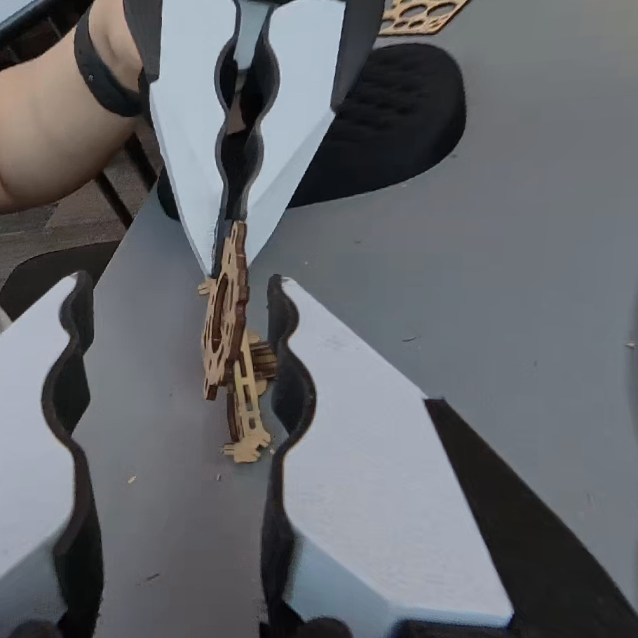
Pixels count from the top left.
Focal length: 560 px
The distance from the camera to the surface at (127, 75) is 29 cm.
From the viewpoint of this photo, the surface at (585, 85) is 32 cm away.
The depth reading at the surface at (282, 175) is 18 cm.
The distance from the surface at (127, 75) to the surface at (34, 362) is 25 cm.
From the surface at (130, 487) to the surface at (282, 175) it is 14 cm.
